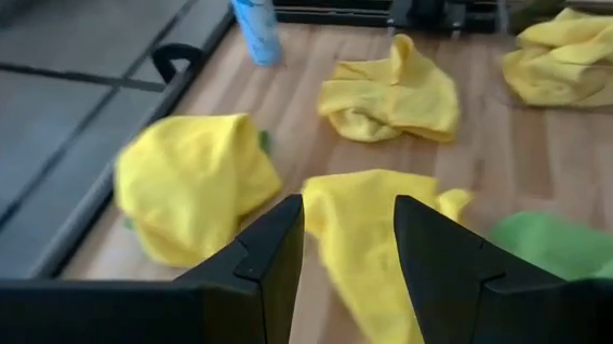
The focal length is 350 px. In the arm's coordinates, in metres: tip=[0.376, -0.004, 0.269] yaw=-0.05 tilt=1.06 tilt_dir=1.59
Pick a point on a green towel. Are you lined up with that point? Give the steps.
Green towel: at (574, 251)
Spot straight below the gripper: below the picture
Error right in the picture ≈ 0.189 m
Error up in the picture ≈ 0.077 m
Picture right, in the arm's axes = (cos(yaw), sin(yaw)) = (cos(-0.05), sin(-0.05)) = (0.999, -0.050)
Picture up, in the arm's axes = (-sin(yaw), cos(yaw)) = (0.050, 0.999)
Move = error right · picture right + error up · picture up = 0.189 · (0.999, -0.050) + 0.077 · (0.050, 0.999) = (0.193, 0.067) m
Target = tip + move = (0.376, -0.004) + (0.193, 0.067) = (0.569, 0.063) m
Length of the move = √(0.193² + 0.067²) = 0.204 m
Lined up (within 0.02 m)? 0.204 ≥ 0.02, so no
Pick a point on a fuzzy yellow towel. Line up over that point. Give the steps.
Fuzzy yellow towel: at (387, 96)
Spot straight below the gripper: below the picture
Error right in the picture ≈ 0.052 m
Error up in the picture ≈ 0.322 m
Picture right, in the arm's axes = (cos(yaw), sin(yaw)) = (cos(-0.05), sin(-0.05)) = (0.999, -0.050)
Picture up, in the arm's axes = (-sin(yaw), cos(yaw)) = (0.050, 0.999)
Move = error right · picture right + error up · picture up = 0.052 · (0.999, -0.050) + 0.322 · (0.050, 0.999) = (0.068, 0.319) m
Target = tip + move = (0.376, -0.004) + (0.068, 0.319) = (0.444, 0.315) m
Length of the move = √(0.068² + 0.319²) = 0.326 m
Lined up before the move (within 0.02 m)? 0.326 ≥ 0.02, so no
